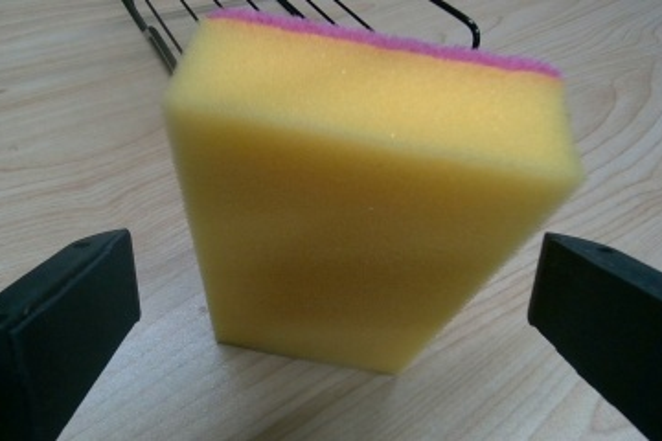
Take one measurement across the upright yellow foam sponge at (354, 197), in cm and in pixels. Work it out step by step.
True size ~ 6.9 cm
Edge pixels: (174, 165), (536, 231)
Size in pixels = sqrt((536 - 174)**2 + (231 - 165)**2) = 368 px
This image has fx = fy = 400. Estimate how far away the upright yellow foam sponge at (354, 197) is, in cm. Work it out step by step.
Depth = focal length * true size / size in pixels = 400 * 6.9 / 368 = 7.5 cm
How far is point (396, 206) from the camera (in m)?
0.074
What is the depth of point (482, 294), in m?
0.170
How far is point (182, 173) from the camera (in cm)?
7.7
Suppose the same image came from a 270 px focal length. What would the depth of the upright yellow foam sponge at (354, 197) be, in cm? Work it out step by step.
Depth = focal length * true size / size in pixels = 270 * 6.9 / 368 = 5.1 cm
